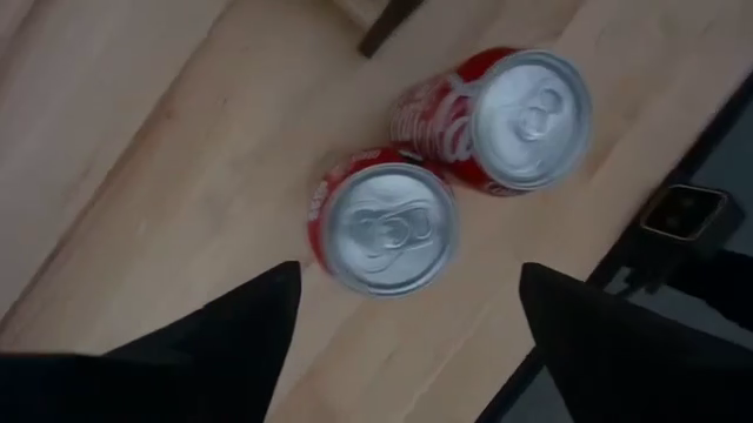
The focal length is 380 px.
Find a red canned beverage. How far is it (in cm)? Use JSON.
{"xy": [492, 119], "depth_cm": 15.5}
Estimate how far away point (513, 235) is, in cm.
30.5
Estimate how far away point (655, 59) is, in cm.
29.8
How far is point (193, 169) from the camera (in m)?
0.25
